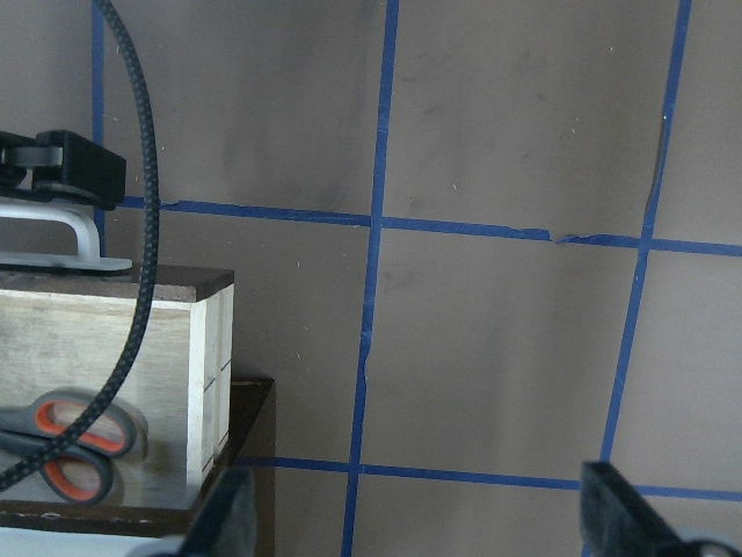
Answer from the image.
Lateral offset, tool tip to the scissors @ 81,476? (Unit: metres)

It comes to 0.215 m to the left.

